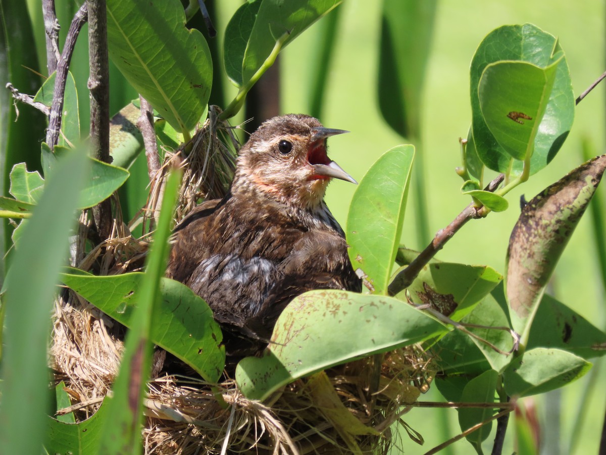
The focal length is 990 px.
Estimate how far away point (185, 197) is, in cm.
49.6
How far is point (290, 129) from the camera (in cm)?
52.2
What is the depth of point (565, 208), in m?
0.35
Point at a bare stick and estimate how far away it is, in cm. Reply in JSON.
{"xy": [440, 242], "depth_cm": 35.3}
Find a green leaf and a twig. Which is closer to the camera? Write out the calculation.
Green leaf: at (326, 339), depth ≈ 32.2 cm
Twig: at (150, 149), depth ≈ 47.0 cm
Depths: 32.2 < 47.0
Answer: green leaf
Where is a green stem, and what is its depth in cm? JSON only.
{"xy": [252, 81], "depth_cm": 41.4}
